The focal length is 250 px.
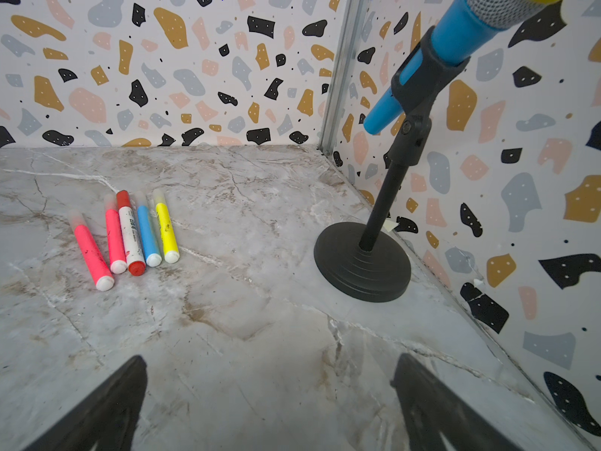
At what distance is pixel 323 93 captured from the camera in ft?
1.906

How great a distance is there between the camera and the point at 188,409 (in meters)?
0.175

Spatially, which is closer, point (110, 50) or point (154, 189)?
point (154, 189)

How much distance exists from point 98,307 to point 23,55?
45.1 cm

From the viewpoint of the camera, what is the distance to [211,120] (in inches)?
20.65

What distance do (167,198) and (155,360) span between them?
0.227m

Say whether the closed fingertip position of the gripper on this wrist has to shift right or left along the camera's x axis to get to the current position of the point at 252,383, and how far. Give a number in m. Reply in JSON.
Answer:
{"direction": "left", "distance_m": 0.028}

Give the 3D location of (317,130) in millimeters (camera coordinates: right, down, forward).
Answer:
(39, -216, 628)

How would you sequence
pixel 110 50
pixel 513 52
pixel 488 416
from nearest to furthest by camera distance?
pixel 488 416 → pixel 513 52 → pixel 110 50

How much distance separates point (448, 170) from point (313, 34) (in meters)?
0.360

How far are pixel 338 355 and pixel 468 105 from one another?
32.9cm

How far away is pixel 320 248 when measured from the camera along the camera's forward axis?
0.316 metres

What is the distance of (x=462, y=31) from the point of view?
0.571 ft

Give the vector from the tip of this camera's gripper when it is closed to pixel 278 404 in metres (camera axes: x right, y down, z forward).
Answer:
(-0.007, 0.076, 0.096)

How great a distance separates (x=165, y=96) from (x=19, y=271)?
0.373 metres

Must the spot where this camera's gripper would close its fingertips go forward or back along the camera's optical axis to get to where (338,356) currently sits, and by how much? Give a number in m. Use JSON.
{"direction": "forward", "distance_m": 0.134}

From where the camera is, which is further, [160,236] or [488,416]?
[160,236]

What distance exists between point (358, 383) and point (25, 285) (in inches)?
12.62

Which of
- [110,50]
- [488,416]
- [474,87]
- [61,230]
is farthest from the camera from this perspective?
[110,50]

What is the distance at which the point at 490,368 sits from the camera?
249 millimetres

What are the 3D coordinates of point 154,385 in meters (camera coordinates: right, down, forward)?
(-0.111, 0.114, 0.181)

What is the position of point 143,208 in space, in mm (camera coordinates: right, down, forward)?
(-206, -20, 309)

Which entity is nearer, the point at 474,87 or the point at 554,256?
the point at 554,256

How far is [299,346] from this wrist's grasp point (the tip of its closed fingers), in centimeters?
14.3

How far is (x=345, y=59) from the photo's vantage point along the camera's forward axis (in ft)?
1.731

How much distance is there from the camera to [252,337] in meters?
0.225

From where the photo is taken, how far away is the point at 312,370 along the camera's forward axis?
8.46 inches
